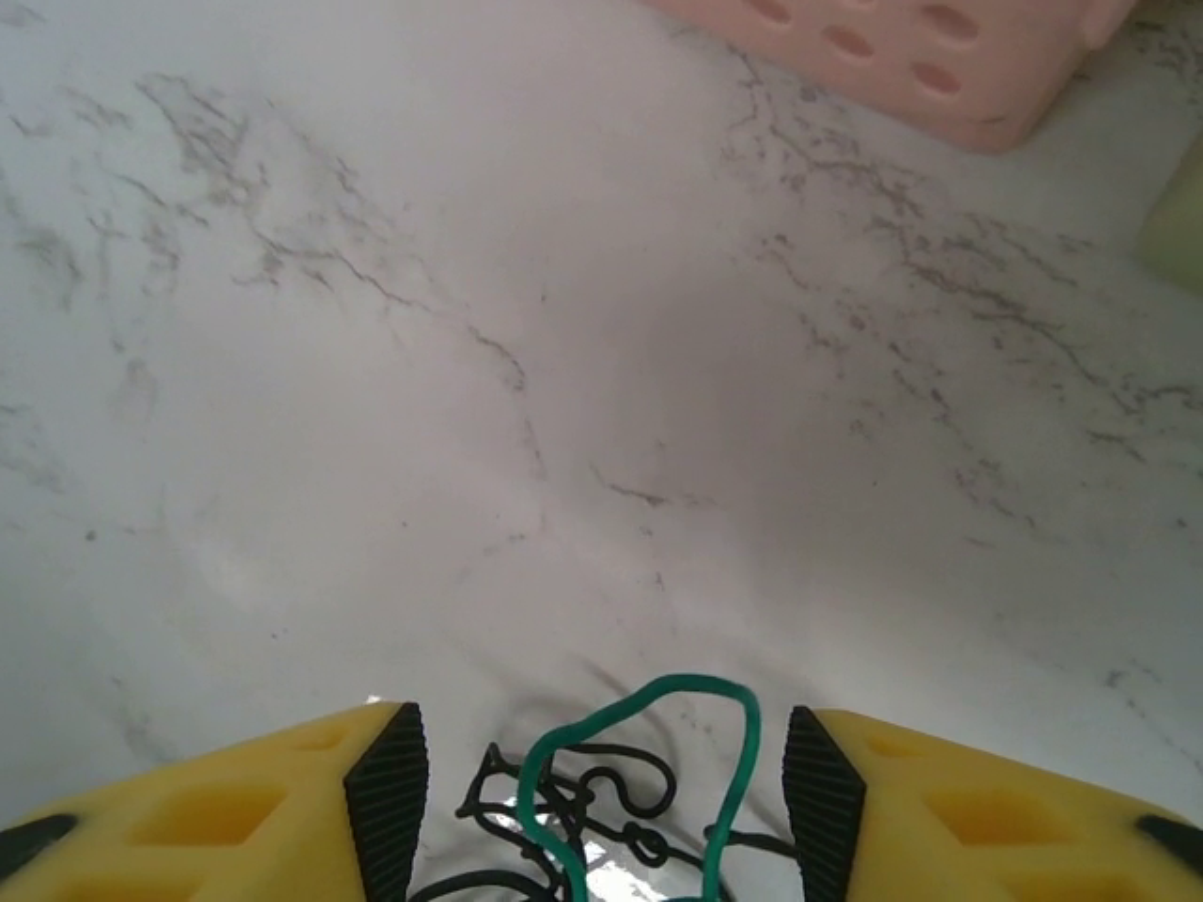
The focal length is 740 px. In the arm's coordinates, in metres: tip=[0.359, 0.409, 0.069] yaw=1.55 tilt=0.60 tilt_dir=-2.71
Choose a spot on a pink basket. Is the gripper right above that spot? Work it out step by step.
Pink basket: pixel (970, 70)
Spot straight below the gripper: (684, 659)
Offset right in the picture: about 0.048 m
Offset up in the picture: about 0.090 m
Picture right, in the arm's axes = (cos(yaw), sin(yaw)) = (cos(1.55), sin(1.55)) = (0.021, 1.000)
Picture up, in the arm's axes = (-sin(yaw), cos(yaw)) = (-1.000, 0.021)
Move = offset right * picture right + offset up * picture up = 0.048 * (0.021, 1.000) + 0.090 * (-1.000, 0.021) = (-0.089, 0.050) m
Target = tip + move = (0.359, 0.409) + (-0.089, 0.050) = (0.270, 0.459) m
Length of the move = sqrt((-0.089)^2 + 0.050^2) = 0.102 m
Lined up (within 0.02 m)? 0.102 >= 0.02, so no
